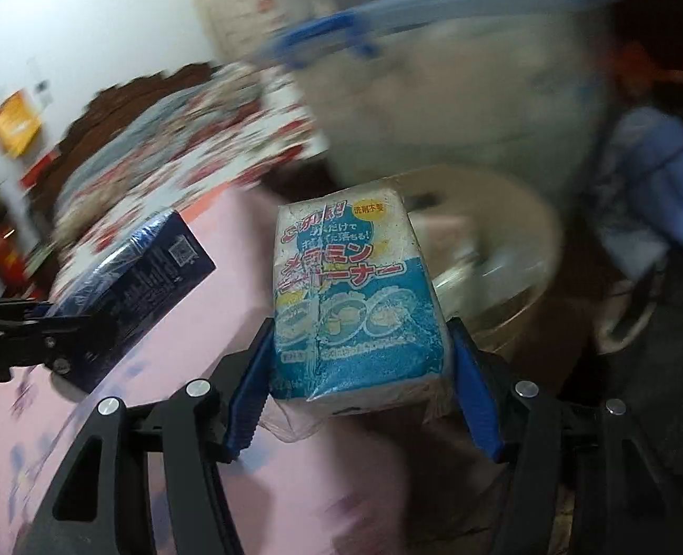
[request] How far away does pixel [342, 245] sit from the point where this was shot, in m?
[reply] 0.126 metres
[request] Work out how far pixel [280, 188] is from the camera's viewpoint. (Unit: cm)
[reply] 58.0 centimetres
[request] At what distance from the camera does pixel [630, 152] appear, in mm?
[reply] 307 millimetres
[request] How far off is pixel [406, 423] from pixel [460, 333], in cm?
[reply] 30.3 centimetres
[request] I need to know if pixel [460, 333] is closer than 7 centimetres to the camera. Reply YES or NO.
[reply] NO
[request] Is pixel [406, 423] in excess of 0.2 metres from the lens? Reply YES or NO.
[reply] YES
